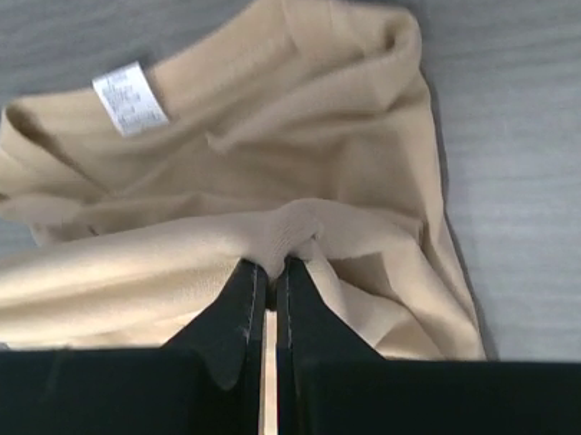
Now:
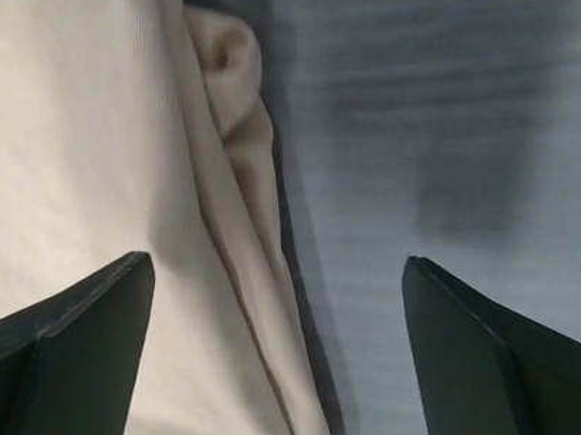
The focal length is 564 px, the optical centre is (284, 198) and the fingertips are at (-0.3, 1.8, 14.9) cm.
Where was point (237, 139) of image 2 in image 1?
[398, 106]
